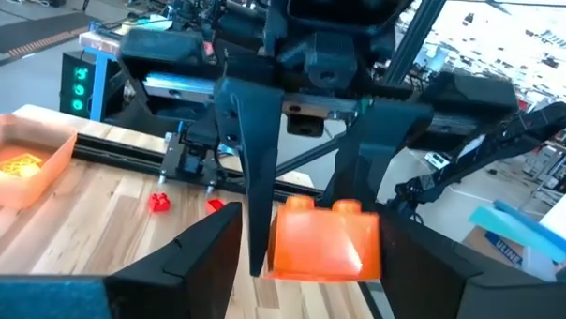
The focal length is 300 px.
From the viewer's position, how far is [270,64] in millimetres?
142

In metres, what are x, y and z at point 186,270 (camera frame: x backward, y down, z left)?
(-0.060, 0.022, 0.019)

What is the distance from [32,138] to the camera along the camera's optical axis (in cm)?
59.0

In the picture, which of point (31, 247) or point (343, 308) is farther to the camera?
point (343, 308)

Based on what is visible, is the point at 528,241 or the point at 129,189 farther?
the point at 528,241

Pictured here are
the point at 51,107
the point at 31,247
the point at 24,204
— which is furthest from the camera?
the point at 51,107

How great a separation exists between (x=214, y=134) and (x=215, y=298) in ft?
1.92

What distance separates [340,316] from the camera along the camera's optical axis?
514mm

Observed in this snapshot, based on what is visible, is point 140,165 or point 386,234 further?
point 140,165

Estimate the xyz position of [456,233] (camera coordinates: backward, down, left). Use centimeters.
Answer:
(-292.2, 71.5, -168.6)

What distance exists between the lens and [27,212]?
0.47 metres

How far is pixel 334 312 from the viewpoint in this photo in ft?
1.69

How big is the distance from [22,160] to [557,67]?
529.9cm

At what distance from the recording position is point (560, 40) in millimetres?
3731

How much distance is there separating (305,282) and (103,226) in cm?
36.1

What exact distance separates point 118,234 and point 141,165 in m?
0.20

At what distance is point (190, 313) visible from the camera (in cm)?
6.1

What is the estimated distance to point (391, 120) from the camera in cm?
15.3

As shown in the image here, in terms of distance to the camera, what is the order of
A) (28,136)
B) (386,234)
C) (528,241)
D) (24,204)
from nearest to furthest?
(386,234) < (24,204) < (28,136) < (528,241)

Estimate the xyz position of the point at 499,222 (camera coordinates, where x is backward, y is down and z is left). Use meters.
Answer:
(-2.669, 0.562, -1.924)

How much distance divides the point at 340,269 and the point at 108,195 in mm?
577

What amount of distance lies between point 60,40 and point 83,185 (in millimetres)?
3970

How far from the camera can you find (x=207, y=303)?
0.07 meters
